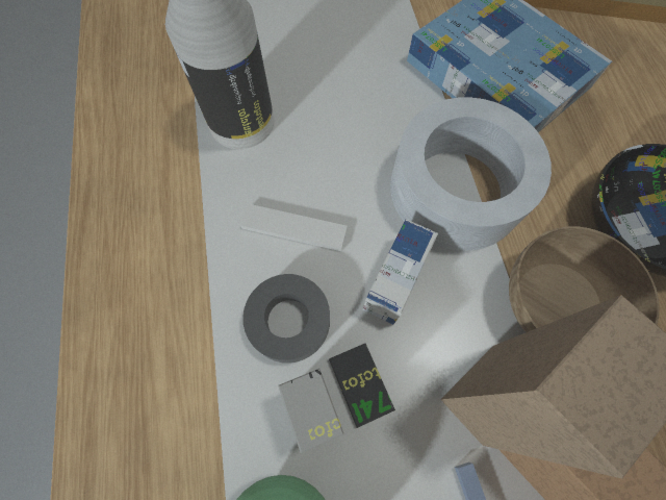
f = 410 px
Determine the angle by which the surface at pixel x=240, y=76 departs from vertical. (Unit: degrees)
0
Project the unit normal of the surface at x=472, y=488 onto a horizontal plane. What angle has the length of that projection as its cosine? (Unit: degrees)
90
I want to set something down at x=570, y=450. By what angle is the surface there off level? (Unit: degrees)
90
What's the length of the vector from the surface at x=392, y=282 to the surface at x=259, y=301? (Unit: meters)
0.097
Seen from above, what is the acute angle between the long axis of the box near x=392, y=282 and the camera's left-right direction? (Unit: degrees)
63
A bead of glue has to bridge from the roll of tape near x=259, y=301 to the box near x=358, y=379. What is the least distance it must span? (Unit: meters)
0.011
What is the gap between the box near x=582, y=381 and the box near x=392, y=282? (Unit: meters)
0.060
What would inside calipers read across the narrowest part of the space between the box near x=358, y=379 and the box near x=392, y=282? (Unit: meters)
0.022
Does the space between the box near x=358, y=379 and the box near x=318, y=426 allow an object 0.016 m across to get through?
no
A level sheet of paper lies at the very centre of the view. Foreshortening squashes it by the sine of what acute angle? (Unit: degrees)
69
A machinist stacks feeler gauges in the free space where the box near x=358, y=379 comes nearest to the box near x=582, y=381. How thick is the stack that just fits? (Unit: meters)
0.034
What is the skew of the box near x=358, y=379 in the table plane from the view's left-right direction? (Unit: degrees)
67
